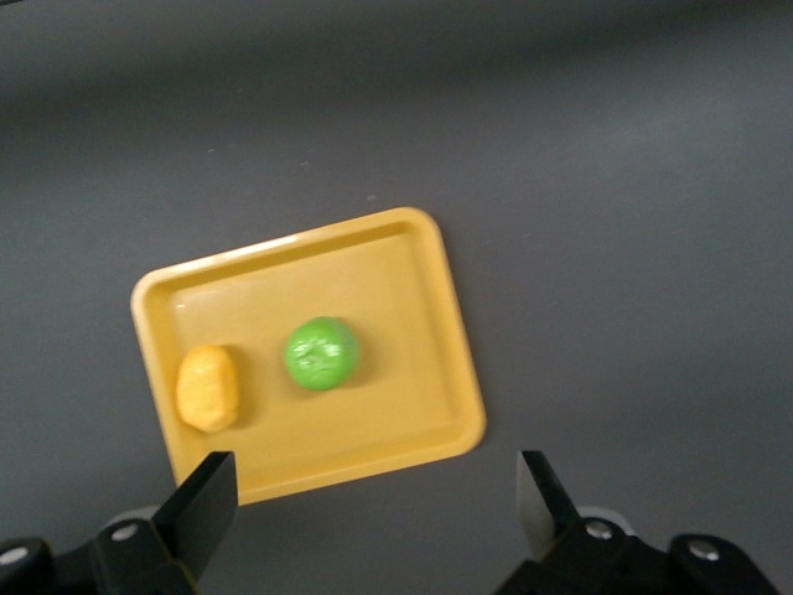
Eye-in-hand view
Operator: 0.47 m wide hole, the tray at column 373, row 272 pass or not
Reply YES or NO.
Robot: YES.
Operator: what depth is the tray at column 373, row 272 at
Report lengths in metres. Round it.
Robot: 0.52
